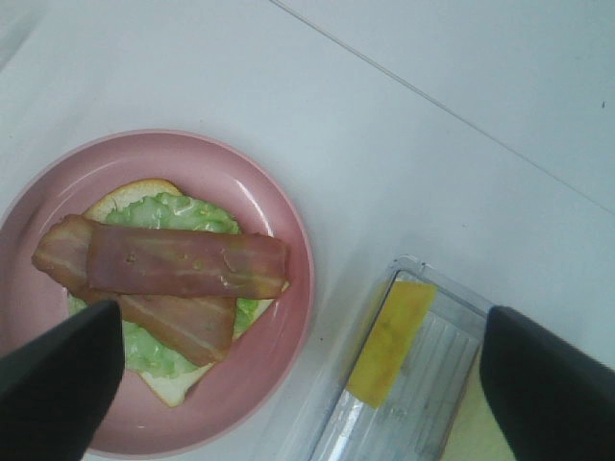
- What's the depth of the spot at pixel (422, 340) in this frame?
- 0.372 metres
- The spot at pixel (426, 184) — depth?
- 0.399 metres
- Find the depth of the spot at pixel (392, 433).
- 0.353 metres
- How far away does the spot at pixel (161, 68) sit from the point where this was shot?
- 0.368 metres
